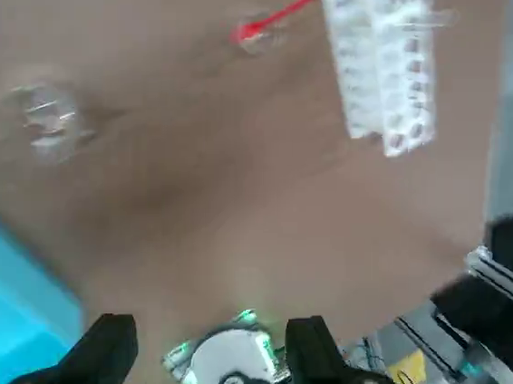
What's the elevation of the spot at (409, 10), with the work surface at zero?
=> 9.5 cm
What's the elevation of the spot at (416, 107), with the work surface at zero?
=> 9.4 cm
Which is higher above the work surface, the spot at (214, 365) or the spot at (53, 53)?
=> the spot at (214, 365)
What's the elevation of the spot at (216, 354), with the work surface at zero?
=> 4.8 cm
